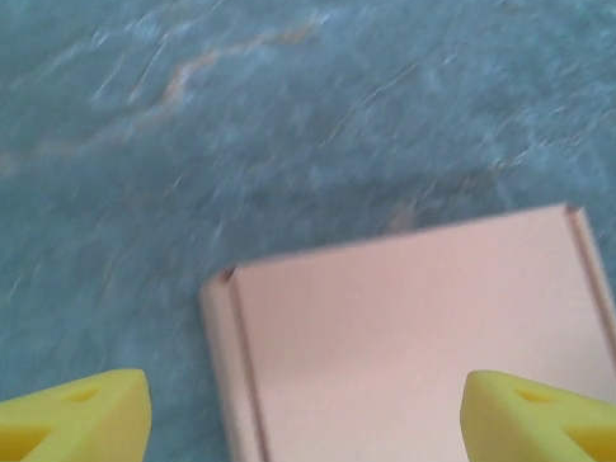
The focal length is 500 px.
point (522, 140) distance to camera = 10.2 in
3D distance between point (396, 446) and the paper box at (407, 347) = 1.2 in
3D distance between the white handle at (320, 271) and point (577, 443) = No white handle visible
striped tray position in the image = Striped tray not found
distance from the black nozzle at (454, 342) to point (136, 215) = Not in frame
